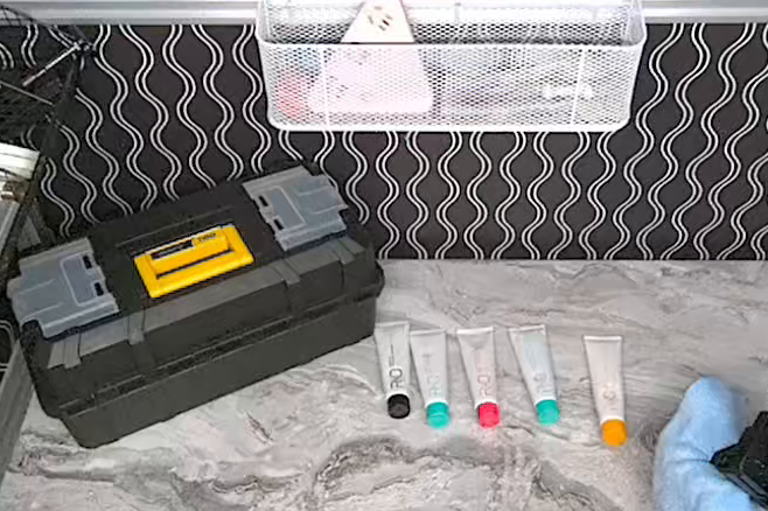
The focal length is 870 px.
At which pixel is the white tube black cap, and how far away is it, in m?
(395, 336), 1.134 m
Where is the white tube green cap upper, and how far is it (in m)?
(430, 349), 1.120 m
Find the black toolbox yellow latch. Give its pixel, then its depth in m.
(215, 296), 0.971 m
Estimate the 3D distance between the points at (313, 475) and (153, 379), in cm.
21.1
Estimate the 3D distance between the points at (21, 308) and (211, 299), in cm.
20.3
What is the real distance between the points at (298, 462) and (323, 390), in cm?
10.2
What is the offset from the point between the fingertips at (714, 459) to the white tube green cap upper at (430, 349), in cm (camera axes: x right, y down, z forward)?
-28.5, -11.3, 23.9
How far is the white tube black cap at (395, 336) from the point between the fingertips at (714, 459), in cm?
43.6
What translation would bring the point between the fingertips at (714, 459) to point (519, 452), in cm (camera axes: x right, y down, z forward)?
-17.9, 1.0, 15.9
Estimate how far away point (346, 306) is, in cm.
104.1
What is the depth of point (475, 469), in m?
1.029
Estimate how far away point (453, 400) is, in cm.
108.4
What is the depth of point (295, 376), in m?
1.108
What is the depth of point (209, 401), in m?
1.073
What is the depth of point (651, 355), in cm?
113.1
